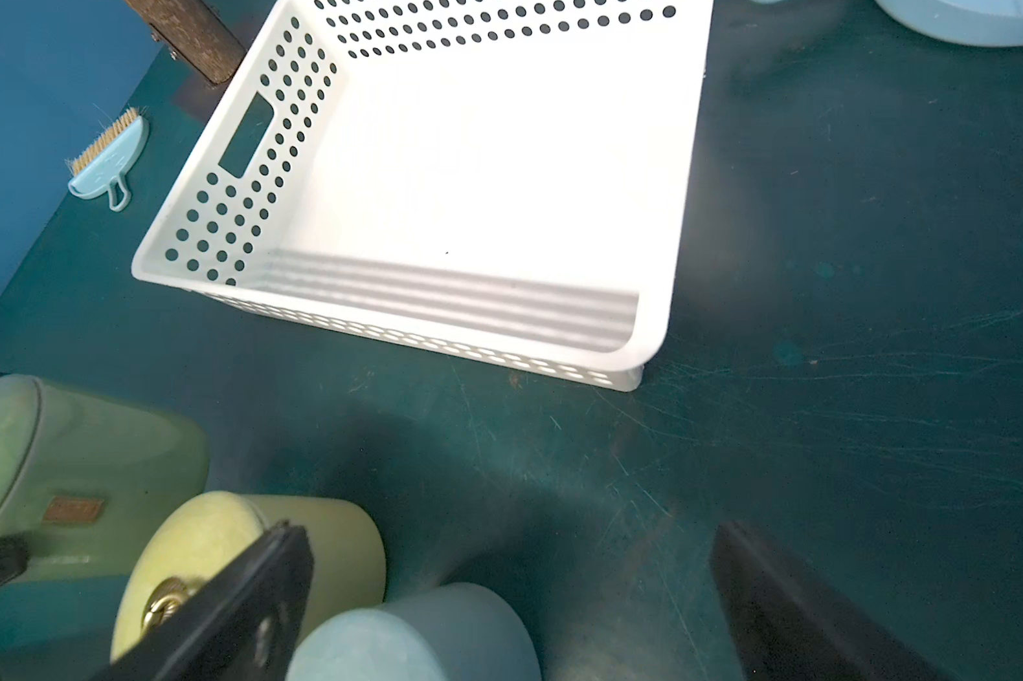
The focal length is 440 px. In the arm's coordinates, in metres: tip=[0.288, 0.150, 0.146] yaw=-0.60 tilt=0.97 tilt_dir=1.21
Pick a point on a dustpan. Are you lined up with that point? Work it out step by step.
Dustpan: pixel (983, 1)
Spot straight below the gripper: (608, 553)
Offset right in the image: about 0.228 m
Offset up in the image: about 0.248 m
Image right, in the arm's axes = (cos(yaw), sin(yaw)) = (cos(-0.60), sin(-0.60)) = (0.825, -0.565)
Image up, in the arm's axes = (-sin(yaw), cos(yaw)) = (0.565, 0.825)
Move = offset right * image right + offset up * image up = 0.228 * (0.825, -0.565) + 0.248 * (0.565, 0.825) = (0.328, 0.076) m
New position = tip + move = (0.288, 0.150) + (0.328, 0.076) = (0.616, 0.226) m
Length of the move = sqrt(0.328^2 + 0.076^2) = 0.337 m
Lined up (within 0.02 m)? 0.337 >= 0.02, so no
